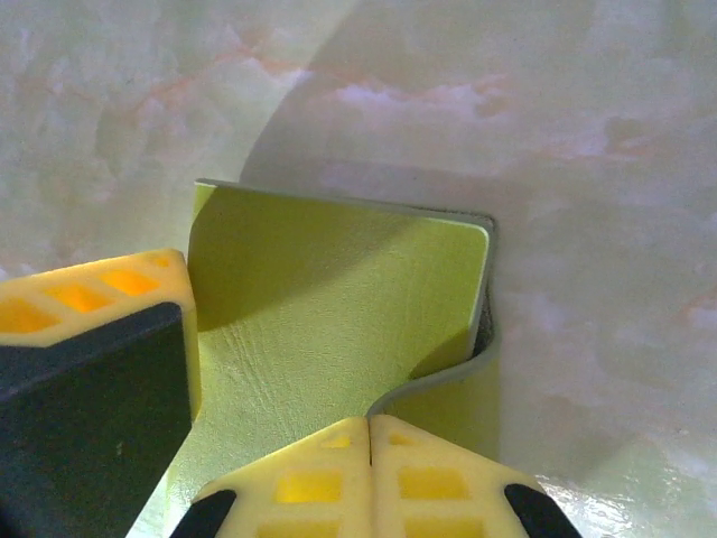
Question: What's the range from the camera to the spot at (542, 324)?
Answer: 4.0 inches

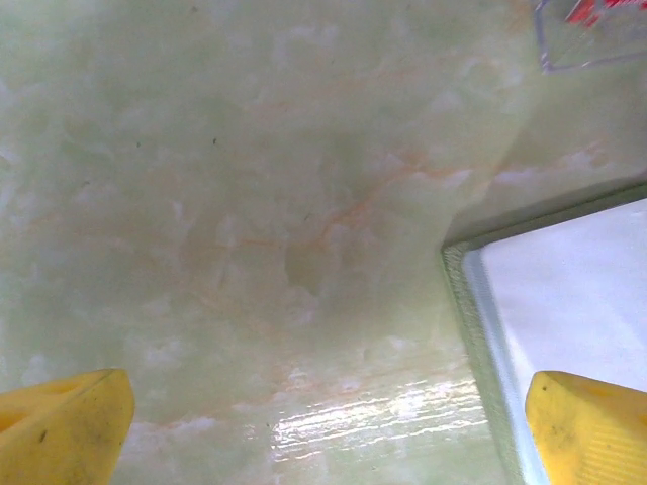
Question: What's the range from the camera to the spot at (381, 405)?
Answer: 5.9 inches

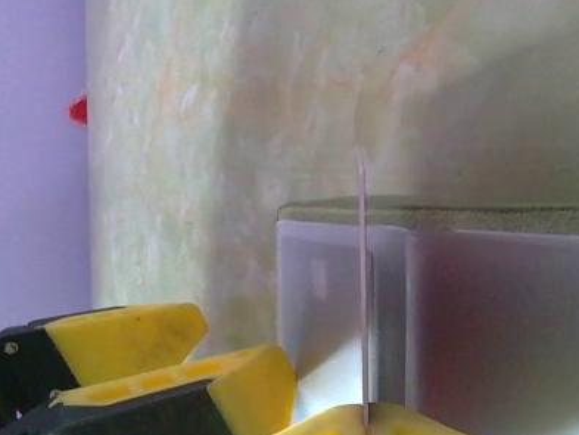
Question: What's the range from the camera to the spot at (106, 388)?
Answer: 5.7 inches

